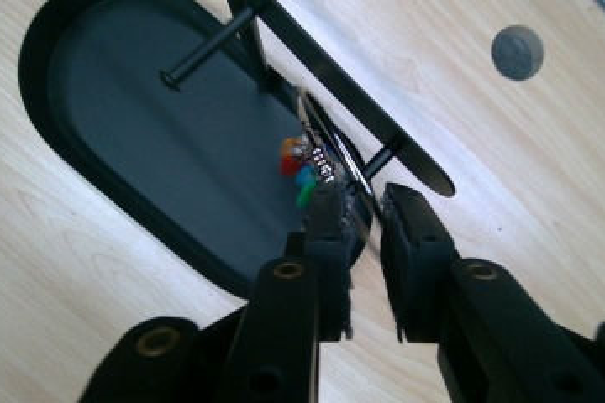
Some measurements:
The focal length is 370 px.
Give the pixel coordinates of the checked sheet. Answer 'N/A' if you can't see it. N/A
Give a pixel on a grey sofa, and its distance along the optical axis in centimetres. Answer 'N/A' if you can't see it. N/A
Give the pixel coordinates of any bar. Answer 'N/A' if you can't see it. (348,91)
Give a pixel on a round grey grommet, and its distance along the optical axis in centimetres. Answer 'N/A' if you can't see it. (516,52), 33 cm
